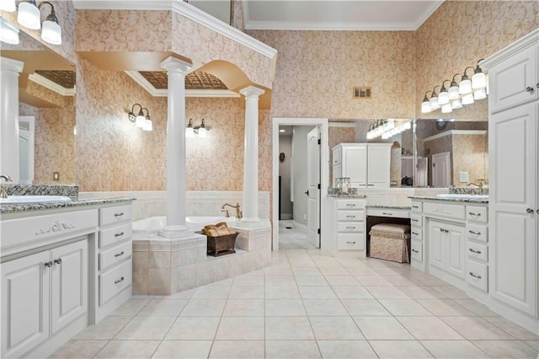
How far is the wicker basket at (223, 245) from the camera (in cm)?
319.5
